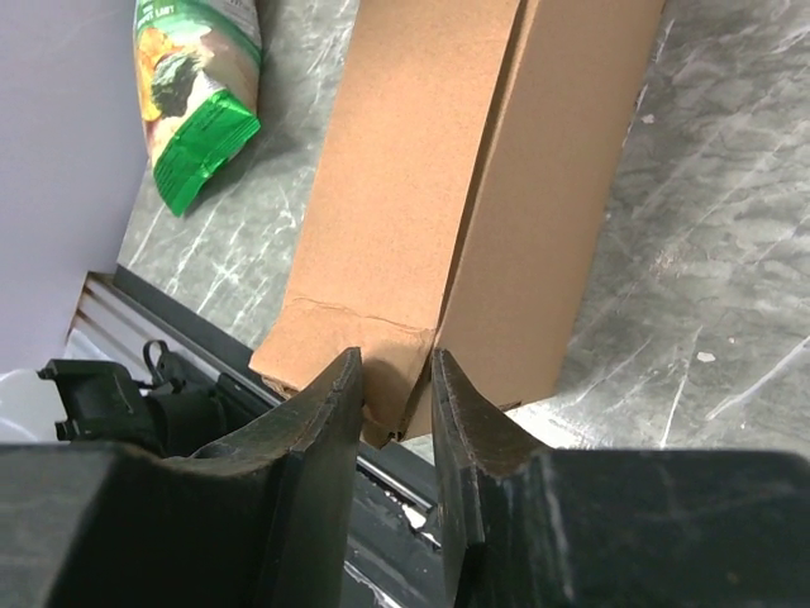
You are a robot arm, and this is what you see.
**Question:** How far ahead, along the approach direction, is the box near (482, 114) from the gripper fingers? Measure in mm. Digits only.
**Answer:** 50

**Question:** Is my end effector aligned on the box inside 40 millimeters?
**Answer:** no

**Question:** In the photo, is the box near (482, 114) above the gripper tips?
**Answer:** yes

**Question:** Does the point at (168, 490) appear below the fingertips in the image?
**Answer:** yes

